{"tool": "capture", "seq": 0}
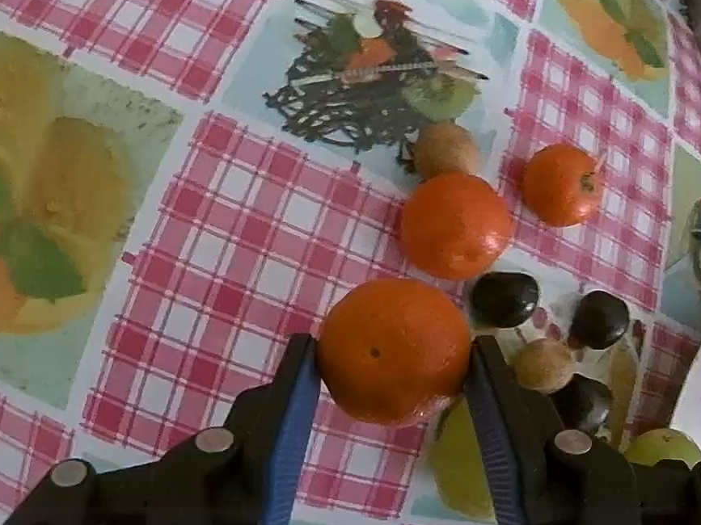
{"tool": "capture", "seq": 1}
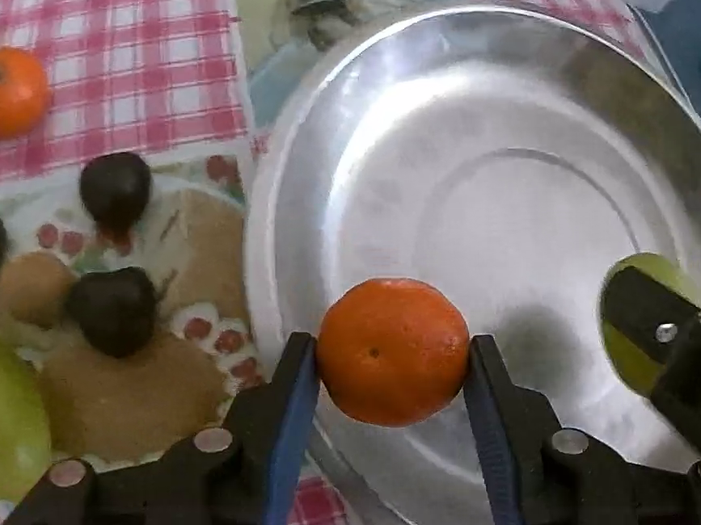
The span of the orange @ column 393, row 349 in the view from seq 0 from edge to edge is 3.5 cm.
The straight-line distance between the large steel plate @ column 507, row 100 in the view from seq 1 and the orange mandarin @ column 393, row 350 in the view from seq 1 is 15.3 cm.
